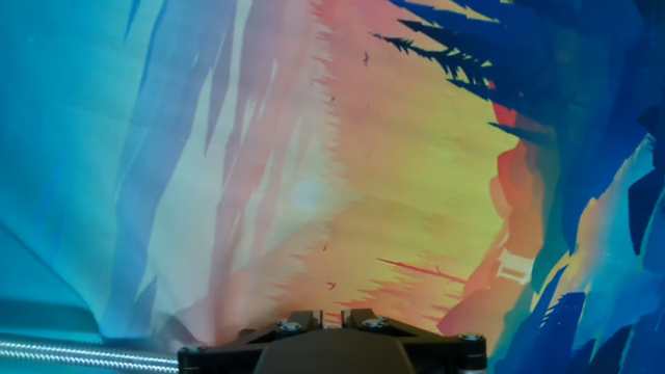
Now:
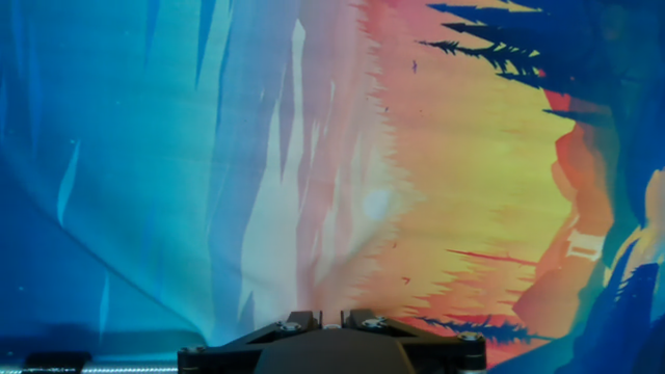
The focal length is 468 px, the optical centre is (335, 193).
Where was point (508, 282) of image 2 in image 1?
[435, 297]
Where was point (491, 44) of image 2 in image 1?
[445, 48]
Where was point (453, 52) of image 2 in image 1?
[406, 50]
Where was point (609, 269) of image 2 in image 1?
[537, 294]
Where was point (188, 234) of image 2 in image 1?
[93, 200]
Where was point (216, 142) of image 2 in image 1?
[139, 103]
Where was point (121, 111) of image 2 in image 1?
[35, 53]
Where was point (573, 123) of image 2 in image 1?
[517, 140]
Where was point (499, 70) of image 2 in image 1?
[450, 75]
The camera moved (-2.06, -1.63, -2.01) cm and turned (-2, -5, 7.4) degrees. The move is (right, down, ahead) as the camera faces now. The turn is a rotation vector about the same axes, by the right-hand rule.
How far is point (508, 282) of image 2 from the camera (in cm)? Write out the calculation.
Match in image 1: (435, 297)
Lens distortion: small
Corrected for the turn = (435, 297) rotated by (2, 5, -7.4) degrees = (490, 266)
Disparity in x = 490 − 508 = -18 px
Pixels from centre = 490 − 335 = 155 px
Depth = (focal length × move right − pixels from centre × move ahead) ÷ disparity = (468 × (-2.06) − 155 × (-2.01)) ÷ (-18) = (-964.08 − (-311.55)) ÷ (-18) = -652.53 ÷ (-18) = 36.3 cm
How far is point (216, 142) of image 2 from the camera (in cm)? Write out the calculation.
Match in image 1: (139, 103)
Lens distortion: small
Corrected for the turn = (139, 103) rotated by (2, 5, -7.4) degrees = (174, 112)
Disparity in x = 174 − 216 = -42 px
Pixels from centre = 174 − 335 = -161 px
Depth = (focal length × move right − pixels from centre × move ahead) ÷ disparity = (468 × (-2.06) − (-161) × (-2.01)) ÷ (-42) = (-964.08 − 323.61) ÷ (-42) = -1287.69 ÷ (-42) = 30.7 cm
